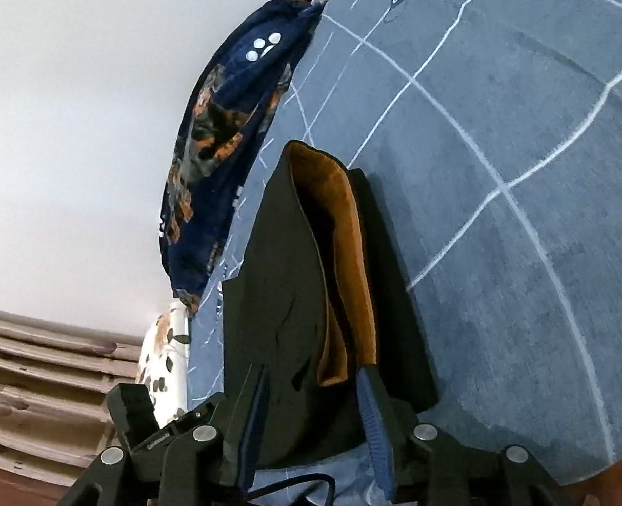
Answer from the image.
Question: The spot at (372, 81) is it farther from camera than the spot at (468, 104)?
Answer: yes

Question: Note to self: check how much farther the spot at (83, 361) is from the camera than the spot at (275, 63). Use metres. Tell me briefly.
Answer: Estimated 0.595 m.

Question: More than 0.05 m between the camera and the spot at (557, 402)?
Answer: yes

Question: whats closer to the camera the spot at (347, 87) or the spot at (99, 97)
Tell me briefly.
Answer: I'd say the spot at (347, 87).

